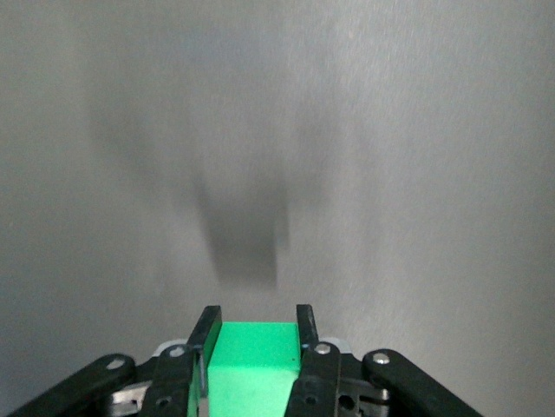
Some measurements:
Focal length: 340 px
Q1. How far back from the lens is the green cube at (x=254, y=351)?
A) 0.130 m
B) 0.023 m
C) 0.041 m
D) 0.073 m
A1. A

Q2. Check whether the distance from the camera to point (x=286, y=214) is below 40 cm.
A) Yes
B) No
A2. A

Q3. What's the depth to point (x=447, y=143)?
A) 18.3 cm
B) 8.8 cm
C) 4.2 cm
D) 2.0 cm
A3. A

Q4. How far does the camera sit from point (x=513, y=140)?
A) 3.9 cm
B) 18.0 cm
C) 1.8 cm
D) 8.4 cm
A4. B

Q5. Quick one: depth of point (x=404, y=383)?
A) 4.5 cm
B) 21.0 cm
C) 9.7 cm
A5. C

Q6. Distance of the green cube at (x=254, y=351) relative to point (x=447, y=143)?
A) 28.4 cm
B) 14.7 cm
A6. B

